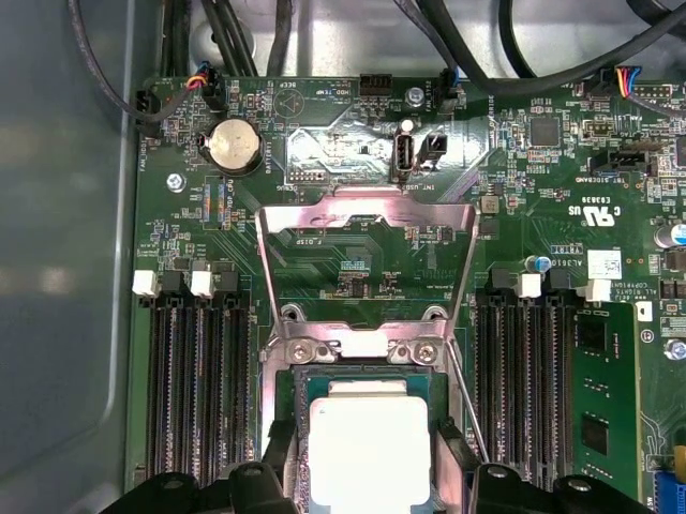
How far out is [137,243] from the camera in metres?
0.167

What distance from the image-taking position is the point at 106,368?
0.154 metres

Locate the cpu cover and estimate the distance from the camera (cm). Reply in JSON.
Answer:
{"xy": [366, 342], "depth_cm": 15.7}

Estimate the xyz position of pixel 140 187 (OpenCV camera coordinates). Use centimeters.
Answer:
(-8.0, -2.9, 16.8)

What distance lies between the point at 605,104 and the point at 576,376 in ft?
0.355

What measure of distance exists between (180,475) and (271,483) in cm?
2.4

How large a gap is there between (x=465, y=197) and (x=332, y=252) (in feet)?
0.185

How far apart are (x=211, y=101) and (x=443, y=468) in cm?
15.4

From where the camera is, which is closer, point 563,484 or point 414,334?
point 563,484

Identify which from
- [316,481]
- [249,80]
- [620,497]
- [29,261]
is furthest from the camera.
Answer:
[249,80]

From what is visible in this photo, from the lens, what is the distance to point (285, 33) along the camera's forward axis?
0.616ft

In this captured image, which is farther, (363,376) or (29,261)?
(363,376)

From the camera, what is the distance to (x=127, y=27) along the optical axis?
164 millimetres

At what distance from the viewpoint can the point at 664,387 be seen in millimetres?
161

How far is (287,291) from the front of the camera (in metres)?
0.165

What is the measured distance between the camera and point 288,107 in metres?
0.170

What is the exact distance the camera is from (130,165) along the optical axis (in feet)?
0.547

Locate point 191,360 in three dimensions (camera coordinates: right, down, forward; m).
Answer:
(-0.057, 0.038, 0.162)
